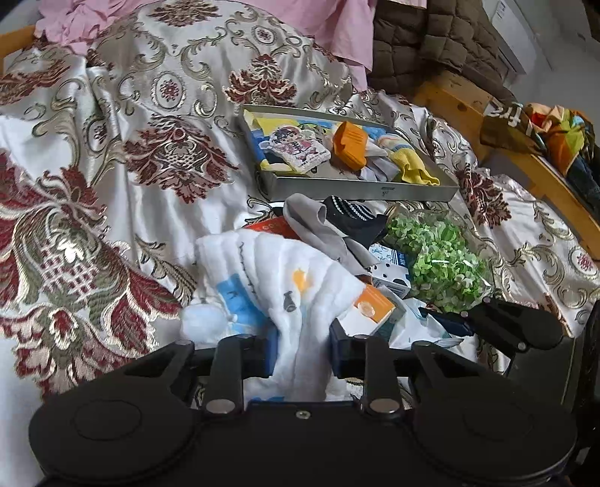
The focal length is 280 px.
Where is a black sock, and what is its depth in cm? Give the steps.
Location: (352, 217)
Edge pixels: (326, 198), (383, 236)
Apparent size = √((383 - 326)² + (236 - 198)²) = 69 px
True size ≈ 5.8 cm
Distance = focal length · true size / apparent size = 280 · 5.8 / 69 = 23.5 cm
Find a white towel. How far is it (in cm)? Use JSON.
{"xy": [284, 277], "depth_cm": 15.6}
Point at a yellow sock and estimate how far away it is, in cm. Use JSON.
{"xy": [412, 169], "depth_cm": 39.5}
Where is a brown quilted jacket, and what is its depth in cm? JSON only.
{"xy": [431, 41], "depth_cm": 56.6}
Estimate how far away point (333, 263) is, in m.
0.176
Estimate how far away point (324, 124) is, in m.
0.532
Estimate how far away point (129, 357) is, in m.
0.123
